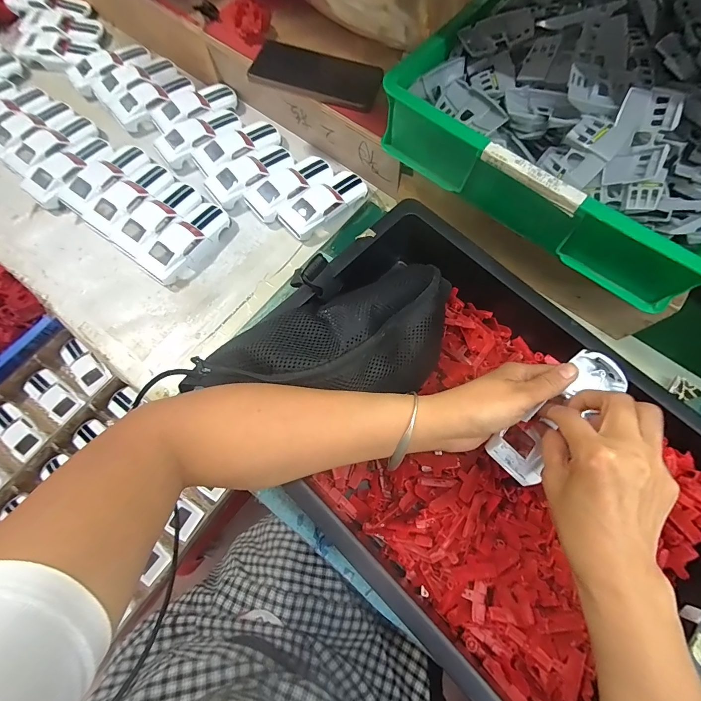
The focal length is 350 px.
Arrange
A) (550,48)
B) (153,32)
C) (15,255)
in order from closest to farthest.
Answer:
(550,48) < (15,255) < (153,32)

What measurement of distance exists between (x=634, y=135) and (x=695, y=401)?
309 millimetres

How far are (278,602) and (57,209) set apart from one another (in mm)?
590

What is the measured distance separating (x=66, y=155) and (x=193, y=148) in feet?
0.560

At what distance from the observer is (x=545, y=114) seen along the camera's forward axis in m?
0.334

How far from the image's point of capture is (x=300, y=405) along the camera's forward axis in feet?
0.911

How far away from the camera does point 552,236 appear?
1.203ft

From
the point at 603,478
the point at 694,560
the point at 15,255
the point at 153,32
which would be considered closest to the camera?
the point at 603,478

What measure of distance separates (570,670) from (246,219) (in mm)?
595

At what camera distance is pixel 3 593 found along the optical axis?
0.153 m

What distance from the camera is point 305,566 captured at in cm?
43.2

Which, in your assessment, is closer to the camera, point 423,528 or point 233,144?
point 423,528

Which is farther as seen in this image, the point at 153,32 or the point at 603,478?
the point at 153,32

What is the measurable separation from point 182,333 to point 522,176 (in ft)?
1.345

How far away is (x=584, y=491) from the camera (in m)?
0.242

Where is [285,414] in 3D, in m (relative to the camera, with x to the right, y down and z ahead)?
(-0.050, 0.049, 0.271)

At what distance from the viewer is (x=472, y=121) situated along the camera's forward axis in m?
0.356

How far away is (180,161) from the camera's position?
0.506 metres

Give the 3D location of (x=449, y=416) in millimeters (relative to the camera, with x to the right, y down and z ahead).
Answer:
(76, 51, 273)

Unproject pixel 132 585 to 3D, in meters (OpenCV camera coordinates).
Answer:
(-0.129, 0.139, 0.209)

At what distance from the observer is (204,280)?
0.467 metres

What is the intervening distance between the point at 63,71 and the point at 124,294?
40.3 centimetres

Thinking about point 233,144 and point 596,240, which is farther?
point 233,144
